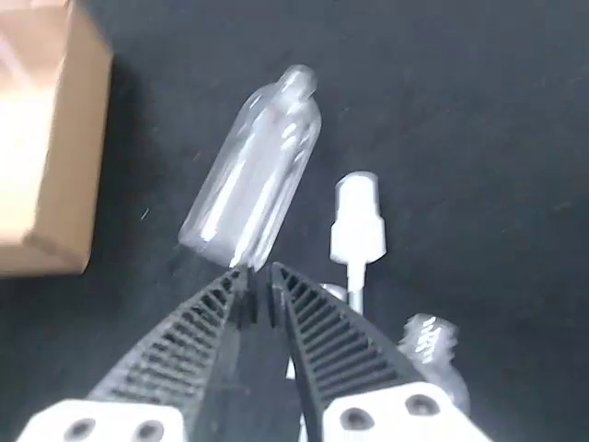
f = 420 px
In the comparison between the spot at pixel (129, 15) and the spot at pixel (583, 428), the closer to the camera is the spot at pixel (583, 428).
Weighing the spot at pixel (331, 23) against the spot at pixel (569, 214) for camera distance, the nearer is the spot at pixel (569, 214).
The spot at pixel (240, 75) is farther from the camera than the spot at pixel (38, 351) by 1.8 inches.
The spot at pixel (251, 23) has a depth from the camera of 10.6 inches.
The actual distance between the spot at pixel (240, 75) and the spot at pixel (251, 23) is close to 1.6 inches.
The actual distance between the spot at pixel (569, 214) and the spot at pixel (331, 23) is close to 6.8 inches.
